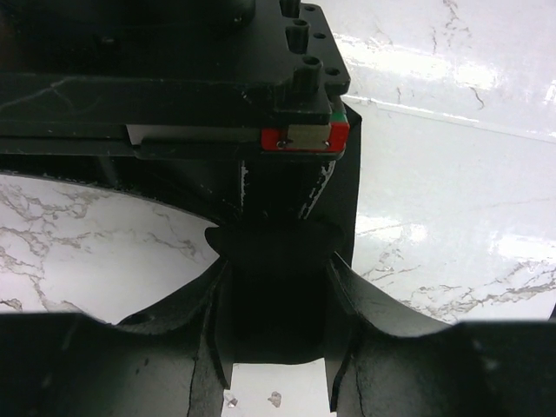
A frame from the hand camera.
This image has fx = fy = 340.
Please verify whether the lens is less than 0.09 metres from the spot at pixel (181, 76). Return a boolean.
true
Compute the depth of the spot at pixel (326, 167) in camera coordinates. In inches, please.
3.7 inches
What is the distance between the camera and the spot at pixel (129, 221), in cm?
16.6 centimetres
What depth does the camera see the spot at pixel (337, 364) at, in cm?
9.2 centimetres
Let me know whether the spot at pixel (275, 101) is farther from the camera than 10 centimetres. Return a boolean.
false
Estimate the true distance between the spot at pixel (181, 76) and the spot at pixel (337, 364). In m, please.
0.080 metres
